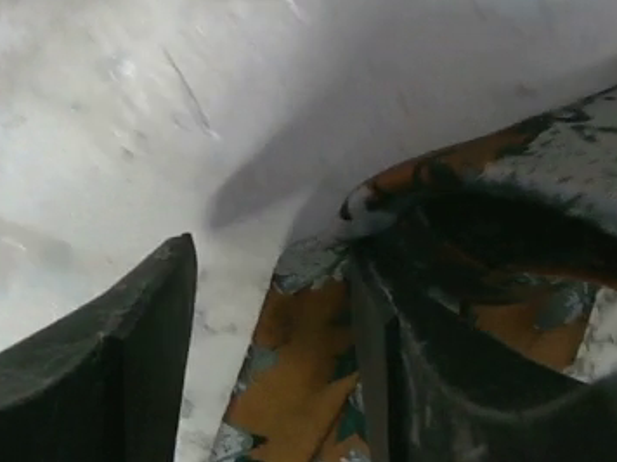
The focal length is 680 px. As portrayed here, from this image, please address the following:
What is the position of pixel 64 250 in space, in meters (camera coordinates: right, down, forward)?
(-0.062, 0.005, 0.172)

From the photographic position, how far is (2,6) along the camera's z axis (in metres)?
0.14

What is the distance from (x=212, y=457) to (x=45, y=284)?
0.219 ft

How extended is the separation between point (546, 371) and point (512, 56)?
0.07 metres

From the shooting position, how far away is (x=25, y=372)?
0.08 metres

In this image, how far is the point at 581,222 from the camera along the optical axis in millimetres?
98

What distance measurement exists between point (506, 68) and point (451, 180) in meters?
0.03

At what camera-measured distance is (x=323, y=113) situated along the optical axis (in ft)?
0.45

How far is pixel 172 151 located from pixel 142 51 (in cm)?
2.3

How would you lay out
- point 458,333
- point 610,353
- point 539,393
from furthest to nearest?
1. point 610,353
2. point 458,333
3. point 539,393

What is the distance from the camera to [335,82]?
0.442 ft

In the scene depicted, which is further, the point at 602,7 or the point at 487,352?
the point at 602,7

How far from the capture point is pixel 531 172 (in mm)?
106

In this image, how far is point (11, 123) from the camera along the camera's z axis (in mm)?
156

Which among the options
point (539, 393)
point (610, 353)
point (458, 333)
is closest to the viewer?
point (539, 393)

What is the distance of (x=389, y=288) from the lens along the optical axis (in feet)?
0.38

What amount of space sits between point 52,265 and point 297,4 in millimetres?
95

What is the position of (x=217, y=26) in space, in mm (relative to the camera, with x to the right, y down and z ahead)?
(-18, -41, 134)

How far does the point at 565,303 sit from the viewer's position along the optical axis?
0.14m

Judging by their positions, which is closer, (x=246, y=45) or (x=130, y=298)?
(x=130, y=298)

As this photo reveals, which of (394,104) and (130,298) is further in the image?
(394,104)

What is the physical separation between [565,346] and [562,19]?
0.07 metres

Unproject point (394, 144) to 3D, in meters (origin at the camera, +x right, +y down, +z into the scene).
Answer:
(0.017, -0.018, 0.139)
